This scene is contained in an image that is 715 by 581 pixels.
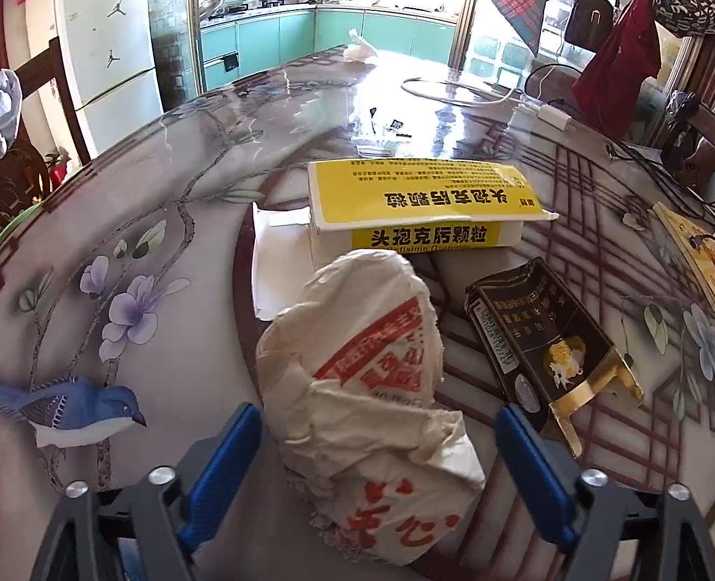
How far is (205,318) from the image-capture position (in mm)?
147

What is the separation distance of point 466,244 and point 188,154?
0.23 metres

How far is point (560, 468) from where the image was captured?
0.216ft

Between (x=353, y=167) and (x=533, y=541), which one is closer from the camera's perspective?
(x=533, y=541)

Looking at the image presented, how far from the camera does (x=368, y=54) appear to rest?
447 mm

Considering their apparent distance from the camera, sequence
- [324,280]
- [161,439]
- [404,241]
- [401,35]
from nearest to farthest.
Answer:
1. [324,280]
2. [161,439]
3. [404,241]
4. [401,35]

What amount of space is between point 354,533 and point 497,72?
115.7 centimetres

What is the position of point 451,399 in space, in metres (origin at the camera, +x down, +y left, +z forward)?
(0.044, -0.038, 0.129)

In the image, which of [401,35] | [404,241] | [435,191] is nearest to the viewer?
[435,191]

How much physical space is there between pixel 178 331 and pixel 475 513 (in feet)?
0.49

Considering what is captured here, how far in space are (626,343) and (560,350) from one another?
0.07 m

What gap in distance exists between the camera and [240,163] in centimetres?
23.4

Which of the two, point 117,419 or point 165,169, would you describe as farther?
point 165,169

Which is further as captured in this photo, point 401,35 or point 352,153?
point 401,35

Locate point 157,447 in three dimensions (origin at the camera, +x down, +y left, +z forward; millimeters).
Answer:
(61, 83, 108)

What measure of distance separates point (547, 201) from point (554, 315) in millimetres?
139

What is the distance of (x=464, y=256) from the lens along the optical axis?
181mm

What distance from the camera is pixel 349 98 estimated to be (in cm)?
33.2

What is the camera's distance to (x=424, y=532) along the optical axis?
2.53 inches

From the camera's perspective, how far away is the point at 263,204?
0.20 meters

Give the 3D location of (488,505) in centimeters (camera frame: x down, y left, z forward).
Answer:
(8.1, -4.9, 10.1)

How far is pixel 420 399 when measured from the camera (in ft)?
0.25

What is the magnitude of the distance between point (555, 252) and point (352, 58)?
0.46 m
